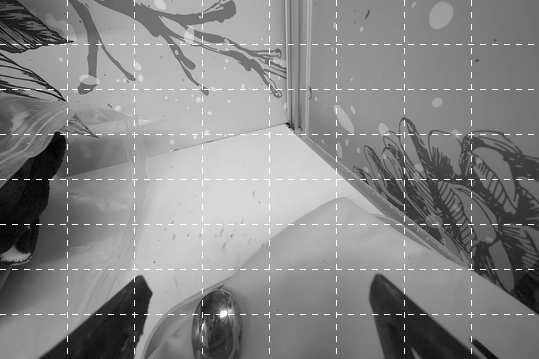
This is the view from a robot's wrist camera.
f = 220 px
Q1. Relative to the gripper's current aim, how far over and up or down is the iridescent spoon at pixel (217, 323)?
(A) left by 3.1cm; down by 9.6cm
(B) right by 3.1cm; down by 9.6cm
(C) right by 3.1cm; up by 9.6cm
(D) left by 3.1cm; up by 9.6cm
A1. A

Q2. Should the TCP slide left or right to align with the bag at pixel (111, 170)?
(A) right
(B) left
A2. B

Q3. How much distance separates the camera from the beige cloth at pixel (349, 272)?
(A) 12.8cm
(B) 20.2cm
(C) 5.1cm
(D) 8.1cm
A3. B

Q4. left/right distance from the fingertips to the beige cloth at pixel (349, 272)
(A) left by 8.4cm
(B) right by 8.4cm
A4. B

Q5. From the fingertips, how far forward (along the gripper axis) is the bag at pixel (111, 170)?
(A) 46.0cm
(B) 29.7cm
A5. B

